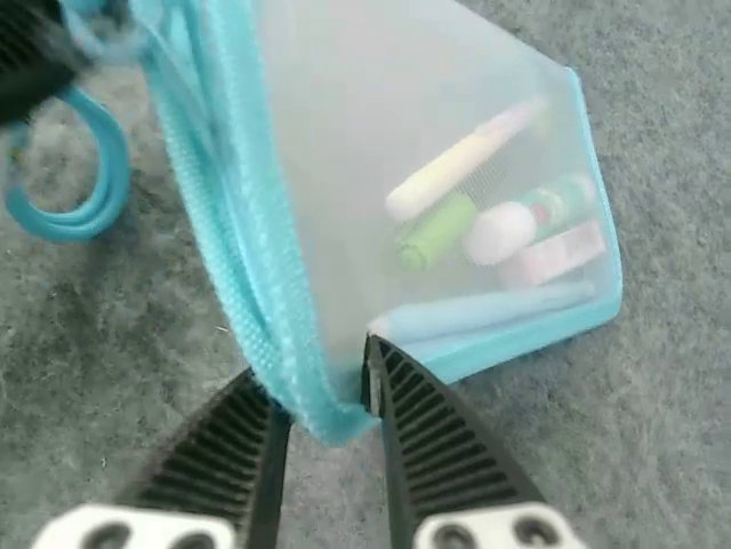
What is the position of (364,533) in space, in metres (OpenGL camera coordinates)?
(-0.005, -0.100, -0.199)

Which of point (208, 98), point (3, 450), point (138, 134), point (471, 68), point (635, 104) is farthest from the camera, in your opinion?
point (635, 104)

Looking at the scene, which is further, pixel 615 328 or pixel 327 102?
pixel 615 328

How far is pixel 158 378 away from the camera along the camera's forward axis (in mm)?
196

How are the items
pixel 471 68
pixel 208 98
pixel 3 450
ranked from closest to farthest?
pixel 208 98, pixel 3 450, pixel 471 68

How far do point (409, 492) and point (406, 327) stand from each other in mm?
99

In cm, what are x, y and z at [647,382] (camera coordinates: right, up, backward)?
(12.7, -5.1, -24.4)

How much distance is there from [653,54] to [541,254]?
0.573 feet

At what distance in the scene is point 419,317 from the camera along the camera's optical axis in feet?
0.615

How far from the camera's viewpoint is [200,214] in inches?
3.75

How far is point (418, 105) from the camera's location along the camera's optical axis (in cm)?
21.4

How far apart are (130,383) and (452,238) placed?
13.6 centimetres

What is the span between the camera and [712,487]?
0.775 ft

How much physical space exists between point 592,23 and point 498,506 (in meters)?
0.312

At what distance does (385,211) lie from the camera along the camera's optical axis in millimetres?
192

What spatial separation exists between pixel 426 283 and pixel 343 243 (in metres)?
0.041

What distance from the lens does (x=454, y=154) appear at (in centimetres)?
22.0

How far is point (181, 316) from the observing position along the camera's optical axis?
0.667 feet

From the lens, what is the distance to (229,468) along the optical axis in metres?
0.087

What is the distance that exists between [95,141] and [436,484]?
0.201 metres

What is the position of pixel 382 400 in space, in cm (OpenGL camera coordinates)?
(0.1, -2.7, -10.9)

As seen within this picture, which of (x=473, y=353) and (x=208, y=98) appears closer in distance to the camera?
(x=208, y=98)

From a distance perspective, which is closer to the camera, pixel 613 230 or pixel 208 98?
pixel 208 98
